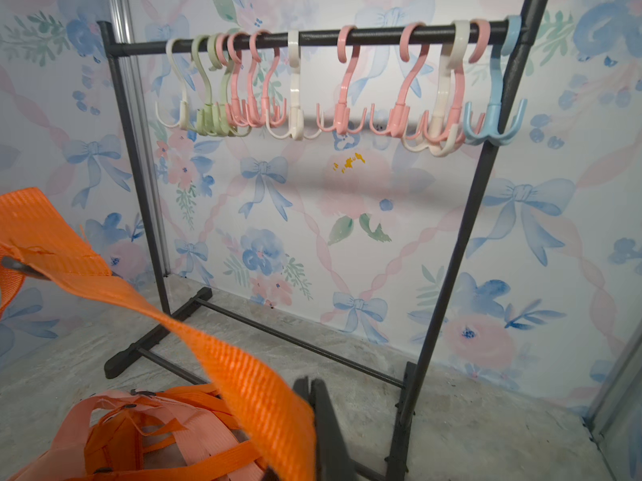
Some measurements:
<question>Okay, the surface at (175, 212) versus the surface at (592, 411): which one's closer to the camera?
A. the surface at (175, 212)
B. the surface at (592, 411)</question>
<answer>B</answer>
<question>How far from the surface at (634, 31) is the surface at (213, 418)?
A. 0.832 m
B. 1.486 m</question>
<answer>A</answer>
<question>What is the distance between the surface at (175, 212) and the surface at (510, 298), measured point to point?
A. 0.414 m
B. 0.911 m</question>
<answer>B</answer>
